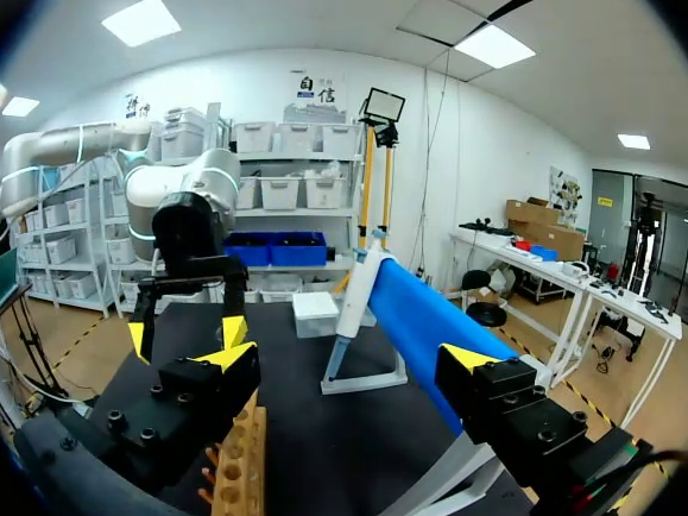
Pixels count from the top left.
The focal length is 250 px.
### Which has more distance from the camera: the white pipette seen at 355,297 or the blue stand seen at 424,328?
Probably the white pipette.

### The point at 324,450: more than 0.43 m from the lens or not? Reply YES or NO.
NO.

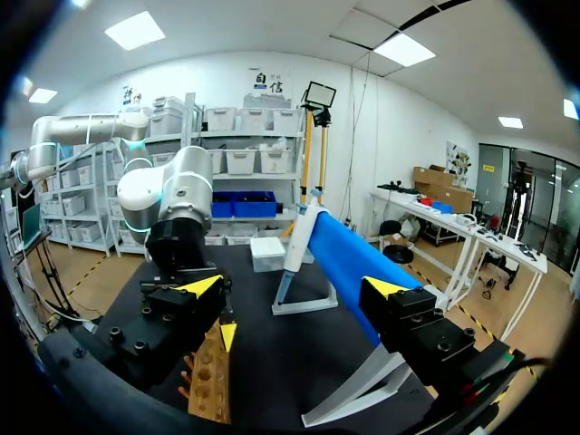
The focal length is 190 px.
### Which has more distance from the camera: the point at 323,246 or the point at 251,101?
Probably the point at 251,101.

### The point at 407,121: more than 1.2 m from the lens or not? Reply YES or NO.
YES.

